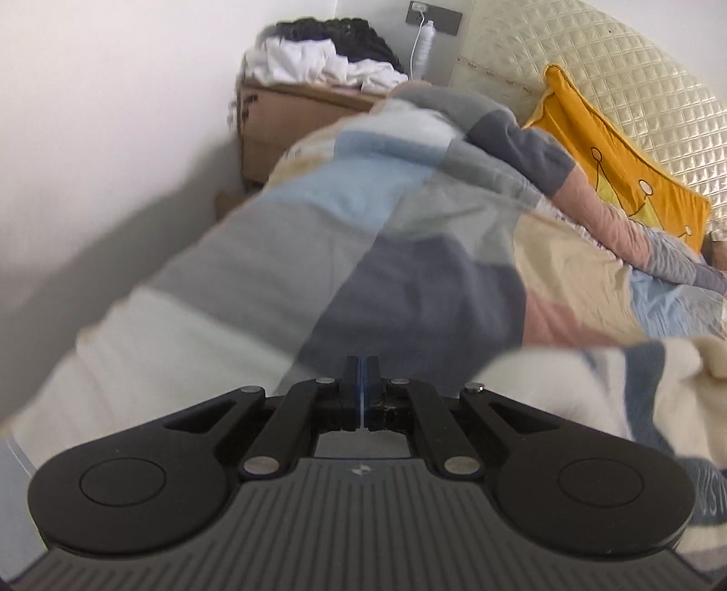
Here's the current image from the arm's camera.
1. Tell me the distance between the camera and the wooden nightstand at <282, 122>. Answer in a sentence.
The depth is 77 cm.
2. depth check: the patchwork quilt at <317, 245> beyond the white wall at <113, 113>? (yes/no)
no
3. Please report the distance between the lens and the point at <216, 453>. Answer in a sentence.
The depth is 6 cm.
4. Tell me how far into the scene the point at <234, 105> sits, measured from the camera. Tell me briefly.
Somewhere near 75 cm.
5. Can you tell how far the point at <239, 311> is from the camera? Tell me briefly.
25 cm or so.
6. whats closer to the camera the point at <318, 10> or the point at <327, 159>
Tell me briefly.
Closer: the point at <327, 159>
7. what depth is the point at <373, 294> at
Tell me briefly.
Maybe 27 cm.
